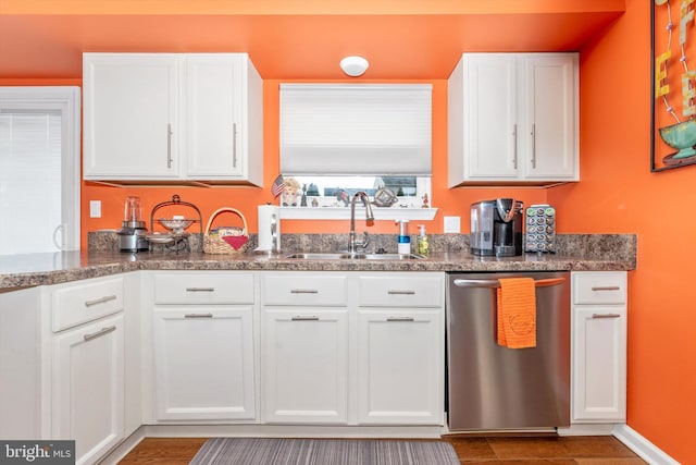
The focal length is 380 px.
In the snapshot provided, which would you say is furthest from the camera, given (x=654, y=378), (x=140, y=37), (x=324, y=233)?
(x=324, y=233)

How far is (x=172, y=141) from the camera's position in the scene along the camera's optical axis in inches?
88.9

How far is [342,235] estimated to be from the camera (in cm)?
262

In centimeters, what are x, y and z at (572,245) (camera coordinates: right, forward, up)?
(138, 231, -8)

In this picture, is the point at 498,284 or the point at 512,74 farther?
the point at 512,74

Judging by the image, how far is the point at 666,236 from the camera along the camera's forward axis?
65.7 inches

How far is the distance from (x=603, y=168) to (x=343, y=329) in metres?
1.67

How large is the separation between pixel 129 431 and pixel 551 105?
2.88 metres

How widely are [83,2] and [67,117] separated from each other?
40.9 inches

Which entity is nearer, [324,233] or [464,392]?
[464,392]

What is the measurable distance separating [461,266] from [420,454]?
915 mm

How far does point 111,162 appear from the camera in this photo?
2248 millimetres

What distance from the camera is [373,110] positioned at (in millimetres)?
2611

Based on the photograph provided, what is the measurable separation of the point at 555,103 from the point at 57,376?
2.81m

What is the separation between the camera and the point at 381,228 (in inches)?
104

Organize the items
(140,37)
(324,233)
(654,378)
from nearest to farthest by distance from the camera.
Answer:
(654,378)
(140,37)
(324,233)

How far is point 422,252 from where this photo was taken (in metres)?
2.42

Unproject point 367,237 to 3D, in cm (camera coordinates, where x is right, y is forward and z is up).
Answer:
(13, 255, -4)

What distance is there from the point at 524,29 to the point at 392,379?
1.95 metres

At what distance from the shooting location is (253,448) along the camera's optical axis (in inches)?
72.9

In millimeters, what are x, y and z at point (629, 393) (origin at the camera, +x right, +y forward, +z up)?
(1412, 1892, -808)

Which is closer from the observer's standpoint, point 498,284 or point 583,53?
point 498,284

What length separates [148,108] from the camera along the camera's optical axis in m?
2.24
